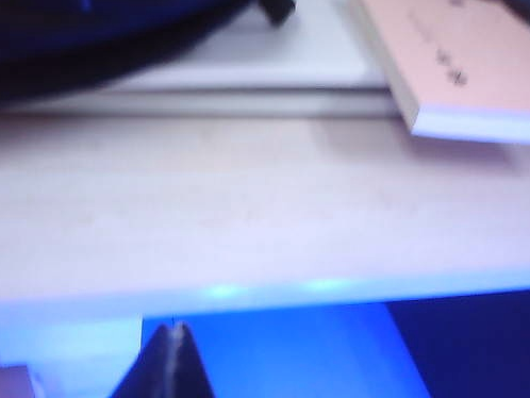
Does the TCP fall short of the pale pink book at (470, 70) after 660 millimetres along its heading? No.
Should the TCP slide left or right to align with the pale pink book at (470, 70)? Right.
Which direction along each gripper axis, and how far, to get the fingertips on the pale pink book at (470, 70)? Right: 197 millimetres; down: 53 millimetres; forward: 292 millimetres.
